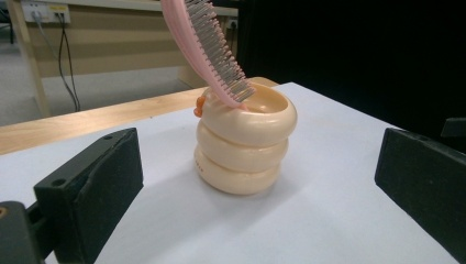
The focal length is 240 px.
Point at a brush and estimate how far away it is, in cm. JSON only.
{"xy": [188, 33], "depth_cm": 15.8}
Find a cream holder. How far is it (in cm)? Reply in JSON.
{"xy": [242, 147], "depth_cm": 22.8}
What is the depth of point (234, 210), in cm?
24.4
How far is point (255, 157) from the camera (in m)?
0.233
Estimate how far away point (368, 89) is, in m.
0.889
